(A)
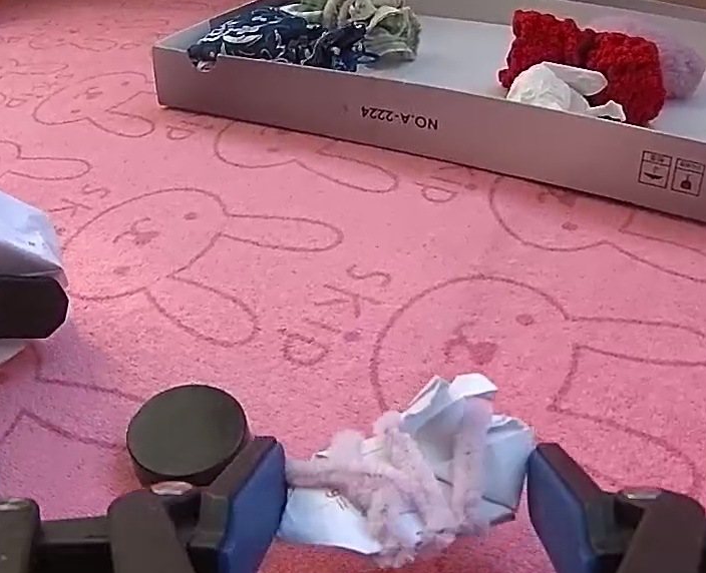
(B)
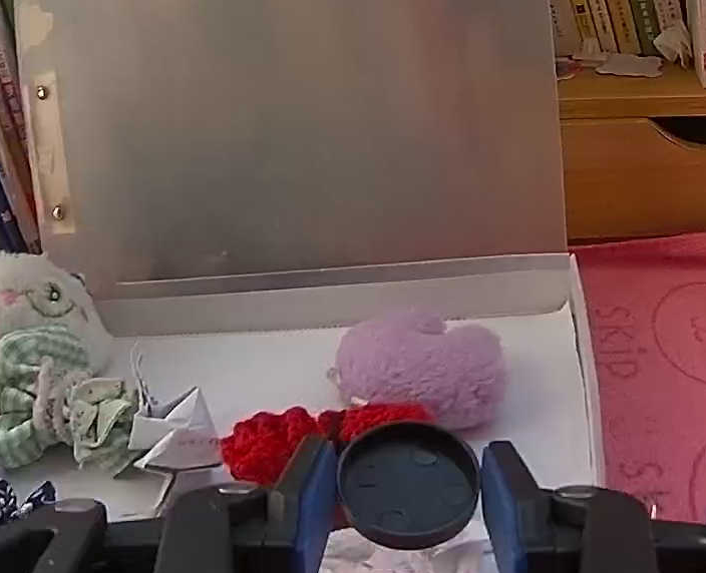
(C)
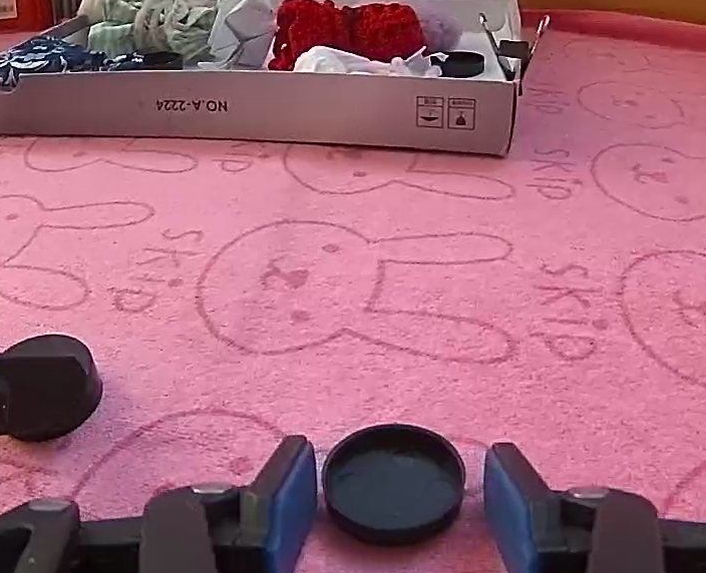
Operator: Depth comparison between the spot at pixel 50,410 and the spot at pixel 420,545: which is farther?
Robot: The spot at pixel 50,410
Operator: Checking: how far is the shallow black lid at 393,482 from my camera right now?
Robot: 153 millimetres
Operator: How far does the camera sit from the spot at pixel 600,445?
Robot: 181 millimetres
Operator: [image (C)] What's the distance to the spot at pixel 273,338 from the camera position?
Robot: 224 millimetres
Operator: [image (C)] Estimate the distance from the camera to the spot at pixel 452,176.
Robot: 315 millimetres
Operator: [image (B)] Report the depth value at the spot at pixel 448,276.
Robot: 360 millimetres
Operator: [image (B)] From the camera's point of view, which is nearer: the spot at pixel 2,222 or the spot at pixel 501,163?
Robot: The spot at pixel 501,163
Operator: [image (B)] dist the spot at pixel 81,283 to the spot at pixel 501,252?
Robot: 225 millimetres
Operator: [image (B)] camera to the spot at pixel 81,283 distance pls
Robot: 392 millimetres
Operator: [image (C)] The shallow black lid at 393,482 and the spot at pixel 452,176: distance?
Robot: 187 millimetres
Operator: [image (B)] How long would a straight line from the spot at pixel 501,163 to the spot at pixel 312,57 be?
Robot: 110 millimetres
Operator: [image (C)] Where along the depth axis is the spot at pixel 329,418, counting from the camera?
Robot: 195 millimetres
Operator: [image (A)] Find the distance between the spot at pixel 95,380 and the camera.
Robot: 222 millimetres
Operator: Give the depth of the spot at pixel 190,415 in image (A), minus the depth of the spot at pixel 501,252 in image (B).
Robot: -166 millimetres
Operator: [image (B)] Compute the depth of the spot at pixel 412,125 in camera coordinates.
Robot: 363 millimetres
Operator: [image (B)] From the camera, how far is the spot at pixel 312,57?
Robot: 367 millimetres
